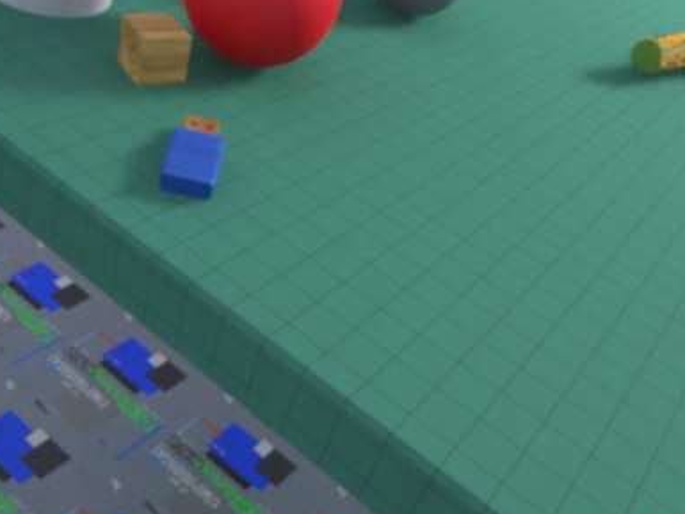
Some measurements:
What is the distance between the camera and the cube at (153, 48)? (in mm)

Roughly 289 millimetres from the viewpoint.

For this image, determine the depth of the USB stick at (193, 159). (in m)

Around 0.255 metres.

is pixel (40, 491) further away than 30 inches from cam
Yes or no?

yes

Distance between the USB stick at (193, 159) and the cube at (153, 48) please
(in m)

0.061 metres or so.

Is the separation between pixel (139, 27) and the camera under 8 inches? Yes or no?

no

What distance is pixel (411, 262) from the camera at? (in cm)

Approximately 25.7 centimetres.

